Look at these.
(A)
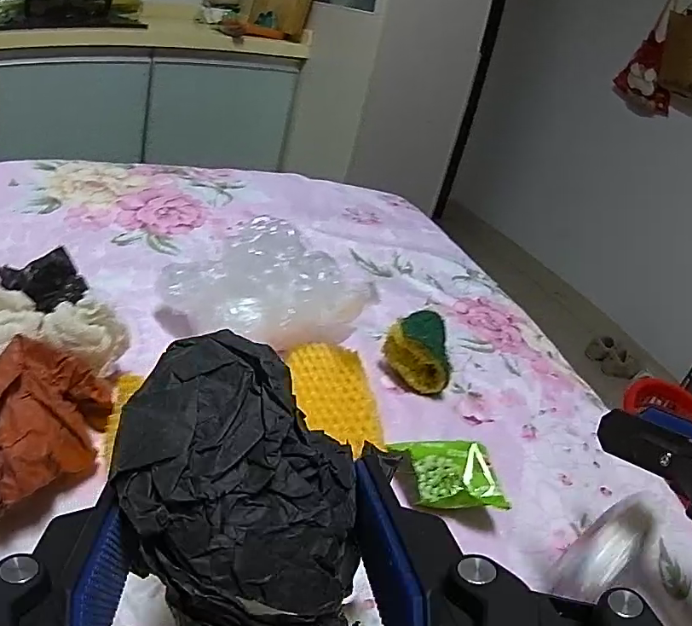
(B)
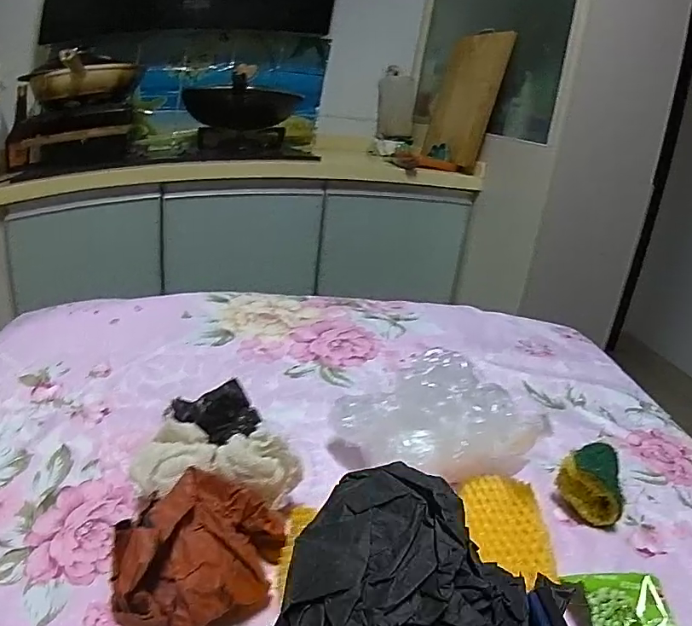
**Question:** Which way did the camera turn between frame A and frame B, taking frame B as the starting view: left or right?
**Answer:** right

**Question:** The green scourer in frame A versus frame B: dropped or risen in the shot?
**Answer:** risen

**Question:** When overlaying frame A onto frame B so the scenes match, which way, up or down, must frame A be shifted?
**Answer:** down

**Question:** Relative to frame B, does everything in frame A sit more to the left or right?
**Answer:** left

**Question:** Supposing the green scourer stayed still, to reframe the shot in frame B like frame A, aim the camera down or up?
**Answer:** down

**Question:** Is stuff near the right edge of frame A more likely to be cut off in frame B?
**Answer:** yes

